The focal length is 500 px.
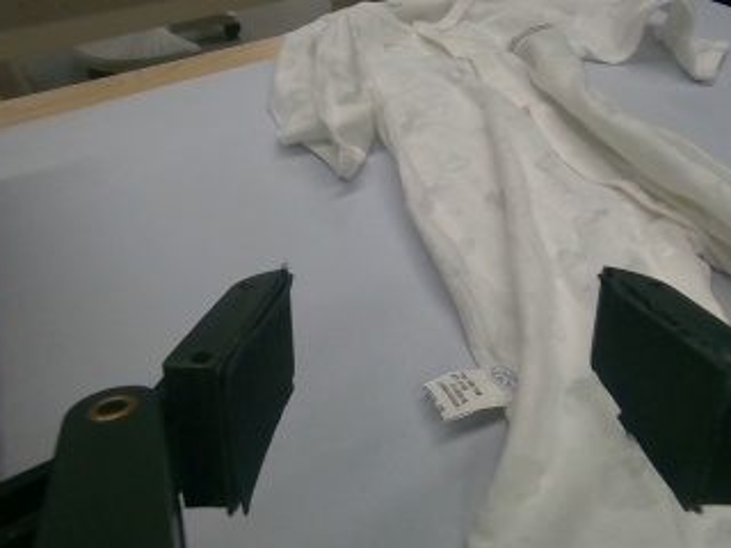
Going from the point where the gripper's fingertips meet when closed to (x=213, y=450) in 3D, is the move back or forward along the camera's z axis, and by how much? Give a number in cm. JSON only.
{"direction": "back", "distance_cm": 4.2}

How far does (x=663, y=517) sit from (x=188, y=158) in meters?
0.288

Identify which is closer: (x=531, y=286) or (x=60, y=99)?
(x=531, y=286)

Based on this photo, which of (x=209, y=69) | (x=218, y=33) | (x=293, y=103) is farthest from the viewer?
(x=218, y=33)

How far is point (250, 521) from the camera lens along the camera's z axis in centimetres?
15.5

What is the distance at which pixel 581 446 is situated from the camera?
6.33 inches

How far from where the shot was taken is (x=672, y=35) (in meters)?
0.350

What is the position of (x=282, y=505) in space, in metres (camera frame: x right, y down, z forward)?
(-0.026, 0.073, 0.158)

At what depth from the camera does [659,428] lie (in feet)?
0.259

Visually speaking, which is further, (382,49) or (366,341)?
(382,49)

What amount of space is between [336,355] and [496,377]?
0.204 feet

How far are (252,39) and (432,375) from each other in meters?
2.048

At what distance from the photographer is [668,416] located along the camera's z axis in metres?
0.077

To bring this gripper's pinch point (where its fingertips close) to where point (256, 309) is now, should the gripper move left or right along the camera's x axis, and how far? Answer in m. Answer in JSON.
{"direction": "left", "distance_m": 0.034}

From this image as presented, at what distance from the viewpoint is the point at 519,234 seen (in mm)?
234

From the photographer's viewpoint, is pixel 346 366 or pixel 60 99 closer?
pixel 346 366

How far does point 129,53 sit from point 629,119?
69.53 inches

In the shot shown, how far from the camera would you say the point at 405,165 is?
10.86 inches

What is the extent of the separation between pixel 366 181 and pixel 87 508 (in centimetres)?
23.7

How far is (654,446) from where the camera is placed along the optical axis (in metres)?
0.080

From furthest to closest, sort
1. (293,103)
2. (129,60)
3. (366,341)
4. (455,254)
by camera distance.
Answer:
(129,60), (293,103), (455,254), (366,341)

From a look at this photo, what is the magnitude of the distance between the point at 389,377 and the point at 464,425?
0.033 meters

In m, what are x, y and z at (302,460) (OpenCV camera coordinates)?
(-0.021, 0.063, 0.168)

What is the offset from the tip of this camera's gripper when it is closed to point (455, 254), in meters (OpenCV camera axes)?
(0.026, -0.016, 0.118)

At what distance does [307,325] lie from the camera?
20.7 cm

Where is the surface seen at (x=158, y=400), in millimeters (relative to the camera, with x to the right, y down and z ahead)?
(-28, 17, 70)

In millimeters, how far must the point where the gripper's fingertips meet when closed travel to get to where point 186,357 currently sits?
59
